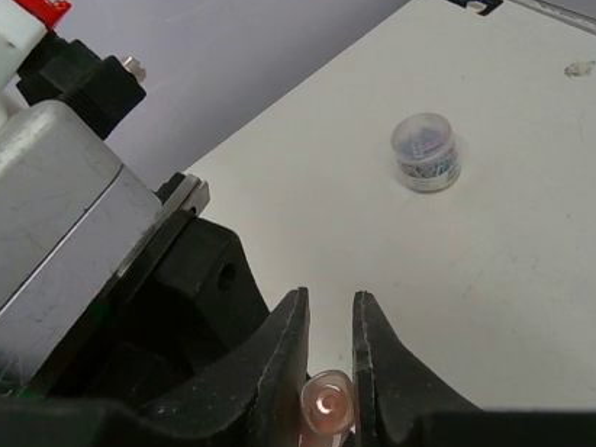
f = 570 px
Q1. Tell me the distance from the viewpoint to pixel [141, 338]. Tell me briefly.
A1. In camera coordinates, pixel [141, 338] has a depth of 15.3cm.

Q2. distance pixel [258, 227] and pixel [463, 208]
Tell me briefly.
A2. The Euclidean distance from pixel [258, 227] to pixel [463, 208] measures 20.2cm.

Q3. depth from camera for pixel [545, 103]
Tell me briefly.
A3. The distance between the lens and pixel [545, 103] is 52.1cm.

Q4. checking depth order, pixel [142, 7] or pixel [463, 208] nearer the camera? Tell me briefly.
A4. Of pixel [463, 208] and pixel [142, 7], the one nearer the lens is pixel [463, 208].

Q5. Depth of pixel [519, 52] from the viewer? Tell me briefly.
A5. Pixel [519, 52] appears at a camera distance of 56.7cm.

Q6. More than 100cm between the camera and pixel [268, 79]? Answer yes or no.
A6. No.

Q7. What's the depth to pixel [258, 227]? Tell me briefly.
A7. In this image, the depth of pixel [258, 227] is roughly 57.4cm.

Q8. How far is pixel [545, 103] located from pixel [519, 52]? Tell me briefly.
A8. The segment joining pixel [545, 103] and pixel [519, 52] has a length of 7.7cm.

